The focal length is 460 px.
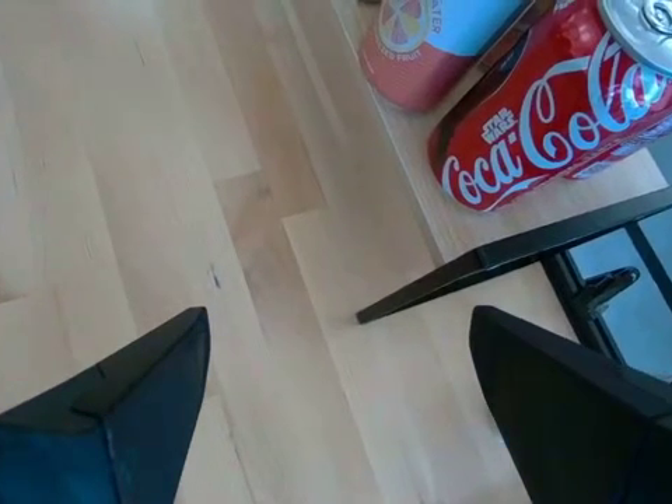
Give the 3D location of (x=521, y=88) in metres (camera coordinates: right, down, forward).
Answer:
(0.080, -0.071, 0.203)

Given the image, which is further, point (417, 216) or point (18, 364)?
point (18, 364)

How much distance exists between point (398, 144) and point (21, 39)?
1.147ft

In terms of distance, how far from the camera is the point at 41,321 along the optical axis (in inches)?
12.37

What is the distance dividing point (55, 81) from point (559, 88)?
15.29 inches

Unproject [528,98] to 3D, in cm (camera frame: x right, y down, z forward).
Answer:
(8.2, -6.5, 20.1)

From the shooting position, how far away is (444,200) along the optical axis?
27.7 cm

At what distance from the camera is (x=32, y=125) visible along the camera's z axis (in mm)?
355

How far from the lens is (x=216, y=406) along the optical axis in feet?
1.103

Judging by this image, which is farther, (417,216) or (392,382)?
(392,382)

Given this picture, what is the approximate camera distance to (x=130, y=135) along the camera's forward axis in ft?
1.245

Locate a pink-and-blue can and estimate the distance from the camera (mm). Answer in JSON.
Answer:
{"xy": [430, 35], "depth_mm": 230}

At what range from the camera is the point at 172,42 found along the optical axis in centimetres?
42.0

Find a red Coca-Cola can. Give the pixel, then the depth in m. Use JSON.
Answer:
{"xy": [563, 104], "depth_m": 0.192}

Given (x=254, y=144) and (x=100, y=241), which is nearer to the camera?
(x=100, y=241)

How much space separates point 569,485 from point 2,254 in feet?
1.240

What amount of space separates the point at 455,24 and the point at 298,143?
0.748 ft

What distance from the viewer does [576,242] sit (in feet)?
0.924

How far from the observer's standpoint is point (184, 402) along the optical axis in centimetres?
8.6
